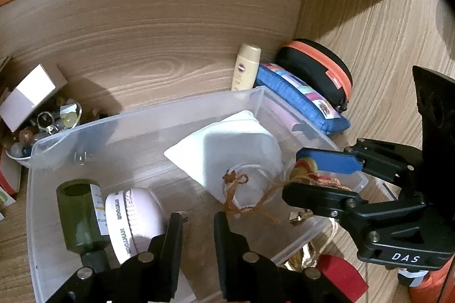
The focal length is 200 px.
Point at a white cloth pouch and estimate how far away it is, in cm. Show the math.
Location: (233, 139)
Endpoints: (202, 186), (261, 126)
Span in pixels = √((261 − 202)² + (186 − 126)²) = 84 px
Real span ≈ 8.4 cm
Distance from the camera = focal length × real span ÷ span in pixels = 200 × 8.4 ÷ 84 = 20.0 cm
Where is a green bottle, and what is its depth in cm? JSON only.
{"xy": [77, 215], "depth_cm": 12.8}
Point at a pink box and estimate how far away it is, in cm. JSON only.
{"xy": [31, 96], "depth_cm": 14.2}
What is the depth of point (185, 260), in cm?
16.1
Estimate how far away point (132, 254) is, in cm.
10.5
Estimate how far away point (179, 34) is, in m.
0.25
